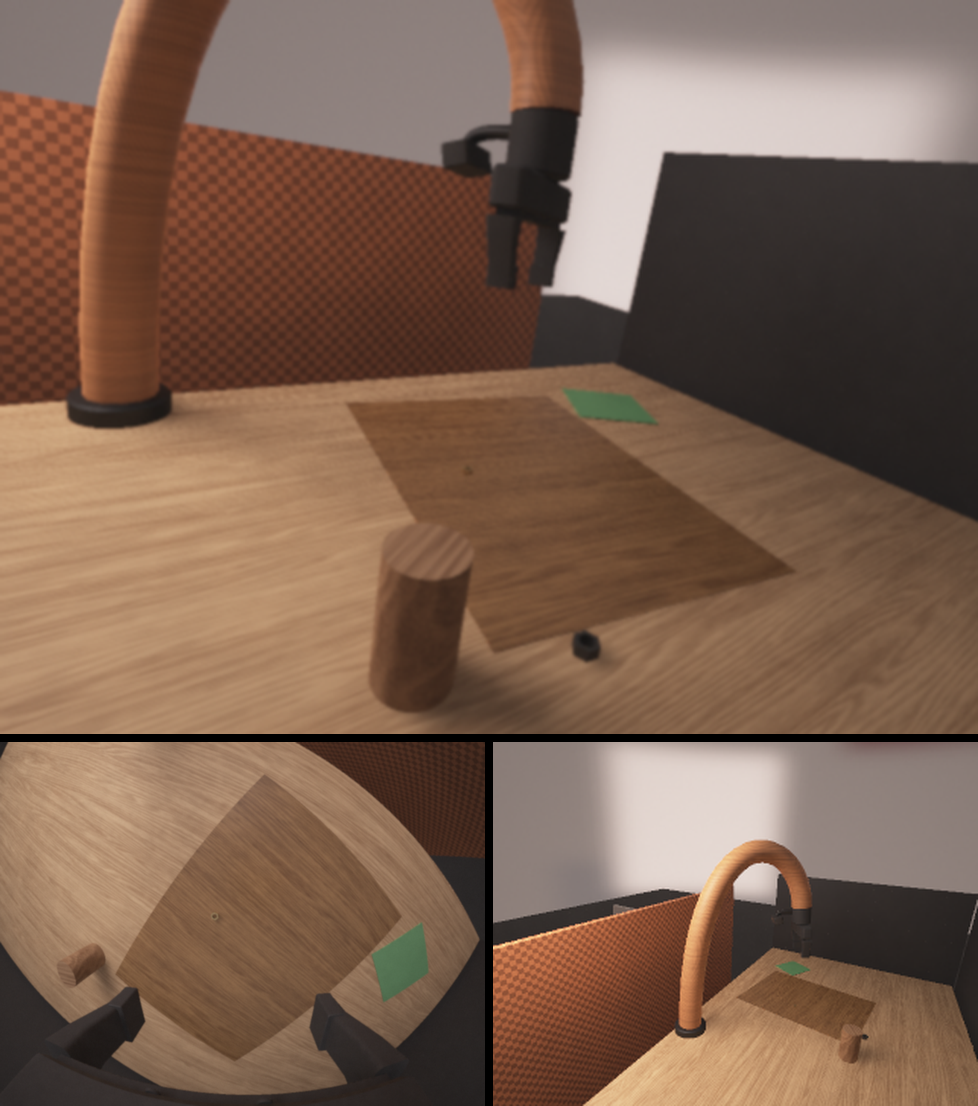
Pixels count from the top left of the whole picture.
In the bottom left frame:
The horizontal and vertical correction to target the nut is 3 centimeters to the left and 2 centimeters up.
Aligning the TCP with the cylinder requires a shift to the left.
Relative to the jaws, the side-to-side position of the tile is 27 centimeters to the right.
